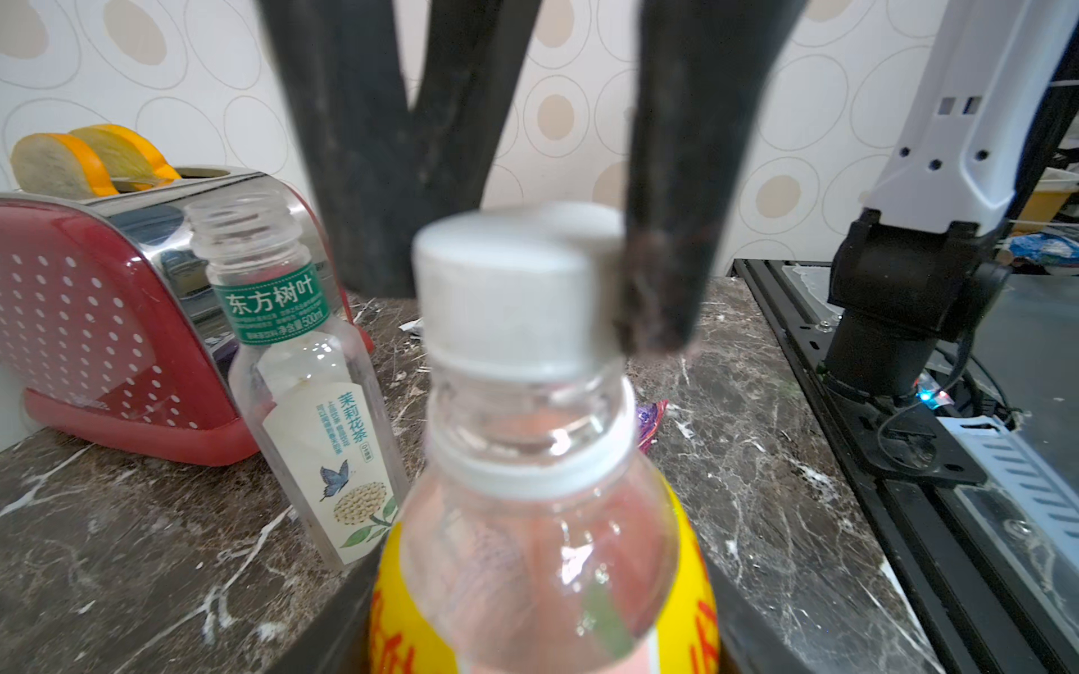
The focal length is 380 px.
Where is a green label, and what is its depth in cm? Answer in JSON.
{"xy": [275, 310], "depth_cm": 16.5}
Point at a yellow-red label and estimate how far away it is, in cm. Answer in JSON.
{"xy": [680, 647], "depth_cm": 6.0}
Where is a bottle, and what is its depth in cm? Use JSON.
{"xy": [301, 375], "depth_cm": 17.6}
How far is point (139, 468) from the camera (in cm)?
31.7
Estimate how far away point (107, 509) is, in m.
0.284
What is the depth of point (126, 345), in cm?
25.7
